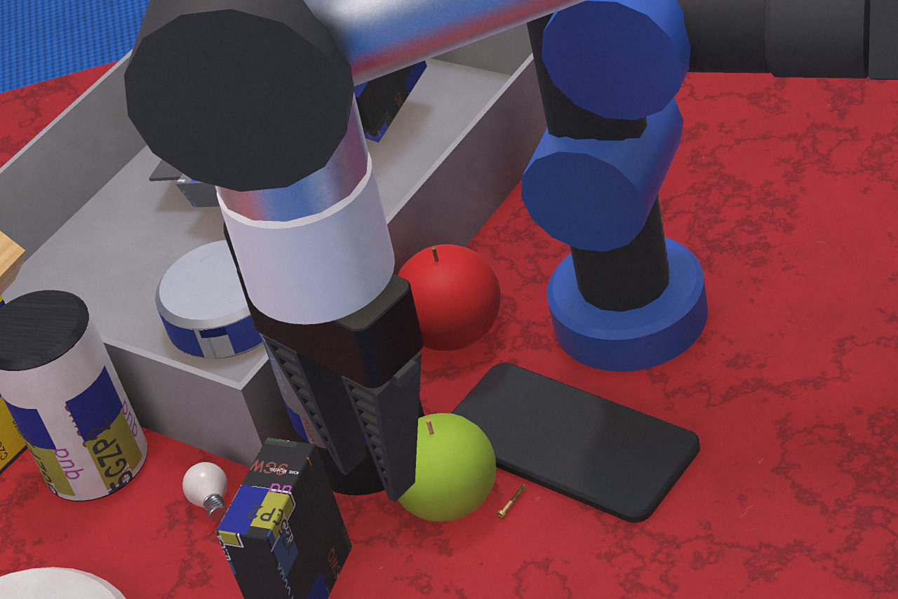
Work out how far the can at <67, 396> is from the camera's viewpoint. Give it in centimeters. Around 103.4 cm.
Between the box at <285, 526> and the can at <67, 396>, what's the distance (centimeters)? Around 17.3 cm.
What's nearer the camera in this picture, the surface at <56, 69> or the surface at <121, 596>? The surface at <121, 596>.
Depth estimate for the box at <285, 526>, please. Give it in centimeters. Around 94.3 cm.
